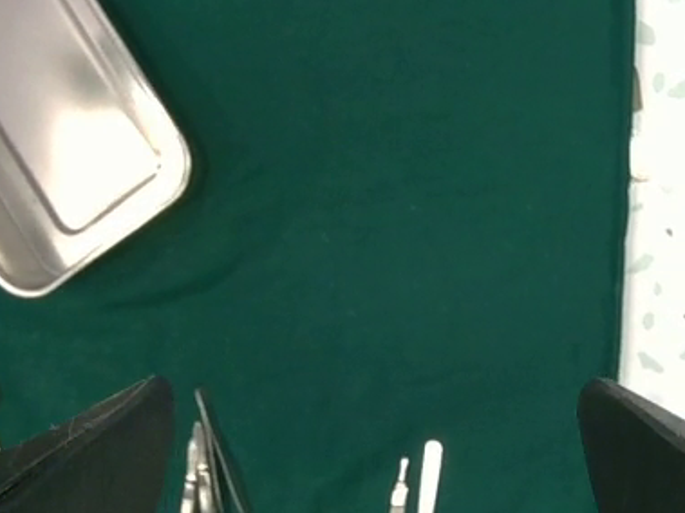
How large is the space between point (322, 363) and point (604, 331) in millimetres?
182

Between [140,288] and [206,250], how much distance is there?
2.20 inches

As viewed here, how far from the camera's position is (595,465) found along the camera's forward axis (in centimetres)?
13.4

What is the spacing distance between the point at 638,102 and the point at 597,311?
12.8cm

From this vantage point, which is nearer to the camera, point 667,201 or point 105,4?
point 667,201

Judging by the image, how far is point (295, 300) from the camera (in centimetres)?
47.3

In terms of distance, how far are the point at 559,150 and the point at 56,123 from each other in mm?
338

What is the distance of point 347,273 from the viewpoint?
46.5cm

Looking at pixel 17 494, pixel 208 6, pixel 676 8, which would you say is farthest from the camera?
pixel 208 6

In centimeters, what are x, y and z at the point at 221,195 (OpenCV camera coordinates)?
(-8.0, -4.0, 48.2)

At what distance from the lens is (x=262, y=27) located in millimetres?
472

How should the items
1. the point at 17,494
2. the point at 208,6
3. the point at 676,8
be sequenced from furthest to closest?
the point at 208,6 → the point at 676,8 → the point at 17,494

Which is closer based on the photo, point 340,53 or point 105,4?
point 340,53

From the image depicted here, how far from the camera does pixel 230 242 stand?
48.2cm

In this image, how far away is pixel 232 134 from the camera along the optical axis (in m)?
0.479

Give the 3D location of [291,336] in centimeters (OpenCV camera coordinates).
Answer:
(-3.3, 5.4, 47.5)

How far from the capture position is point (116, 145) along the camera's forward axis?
19.63 inches

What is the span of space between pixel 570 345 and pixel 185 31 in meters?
0.322

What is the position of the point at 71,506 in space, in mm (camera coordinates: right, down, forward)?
(-39, 36, 102)

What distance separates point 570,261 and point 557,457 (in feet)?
0.413

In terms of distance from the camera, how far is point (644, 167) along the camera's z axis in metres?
0.425

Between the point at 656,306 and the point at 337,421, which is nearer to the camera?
the point at 656,306

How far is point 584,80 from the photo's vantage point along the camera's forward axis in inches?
16.83
